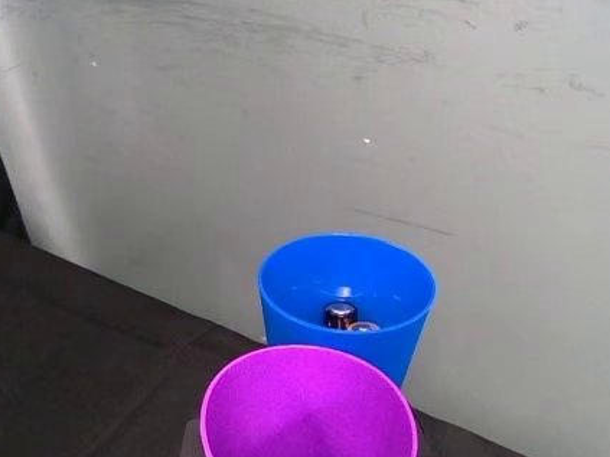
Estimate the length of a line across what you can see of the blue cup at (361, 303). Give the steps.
Physical size ≈ 6.2 cm
Opposite edges: (259, 270), (423, 323)
Size in pixels = √((423 - 259)² + (323 - 270)²) = 172 px
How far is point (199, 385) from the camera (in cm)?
39.8
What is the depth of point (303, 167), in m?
0.696
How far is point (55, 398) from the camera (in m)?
0.391
